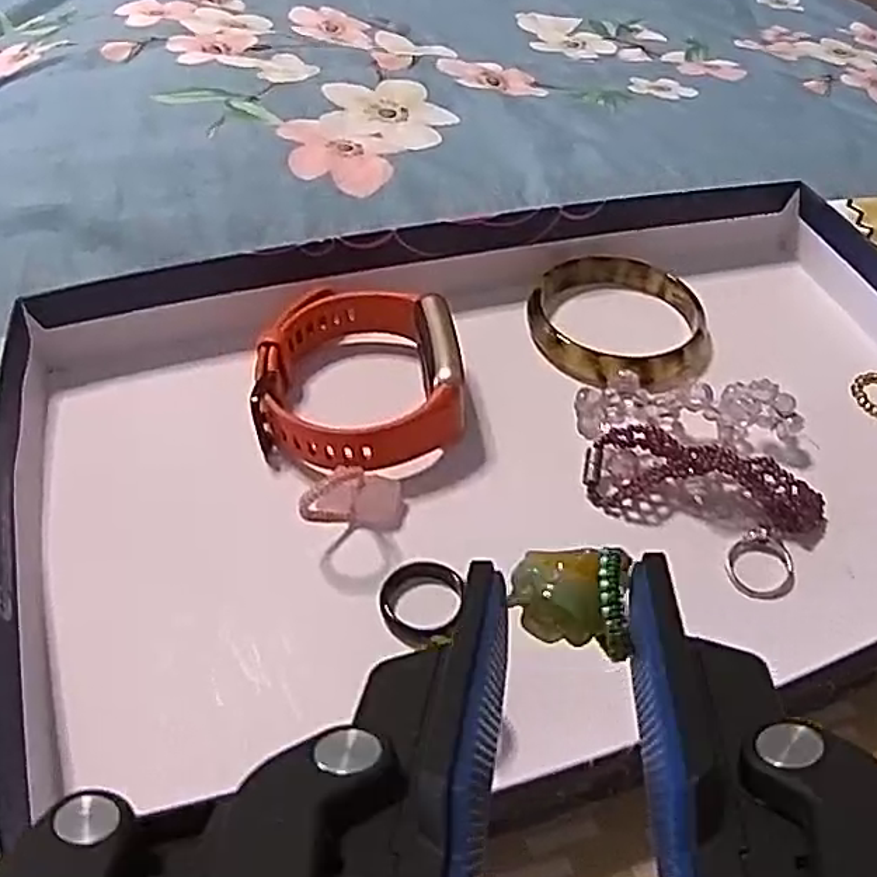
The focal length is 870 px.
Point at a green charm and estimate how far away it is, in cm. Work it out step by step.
Pixel: (564, 590)
Edges: (569, 550), (569, 644)
Size in the image = 644 - 550 = 94 px
Physical size ≈ 1.4 cm
Depth = focal length * physical size / size in the image = 870 * 1.4 / 94 = 13.0 cm
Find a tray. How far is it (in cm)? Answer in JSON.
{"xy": [174, 627], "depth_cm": 19.3}
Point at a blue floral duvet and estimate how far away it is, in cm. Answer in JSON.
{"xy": [323, 7], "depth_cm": 73.2}
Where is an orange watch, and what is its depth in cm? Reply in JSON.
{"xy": [330, 317], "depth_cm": 27.2}
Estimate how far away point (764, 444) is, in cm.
26.8
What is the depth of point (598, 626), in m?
0.12
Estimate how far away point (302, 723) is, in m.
0.18
